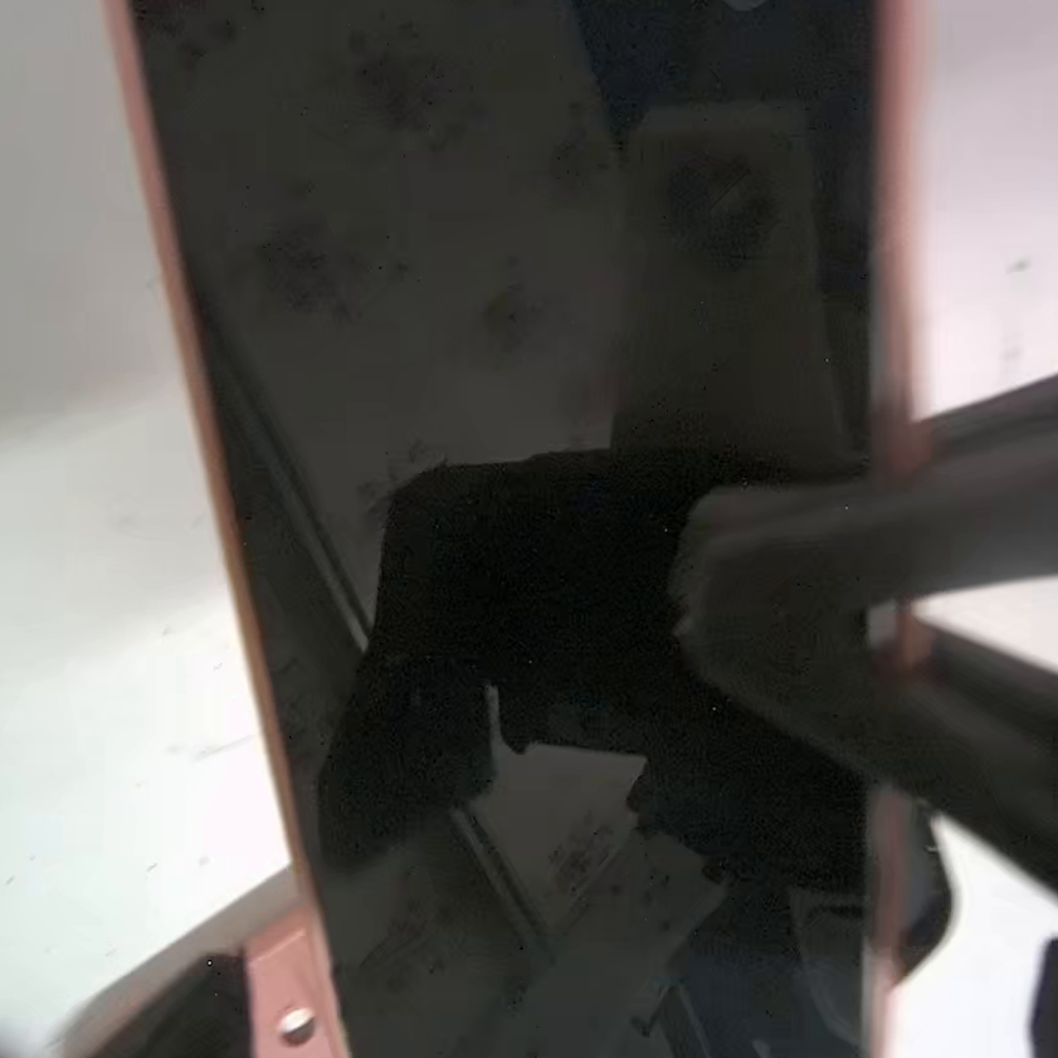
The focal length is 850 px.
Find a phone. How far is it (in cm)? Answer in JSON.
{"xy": [497, 16], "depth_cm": 8.1}
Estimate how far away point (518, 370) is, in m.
0.090
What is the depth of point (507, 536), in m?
0.096
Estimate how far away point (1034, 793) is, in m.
0.084
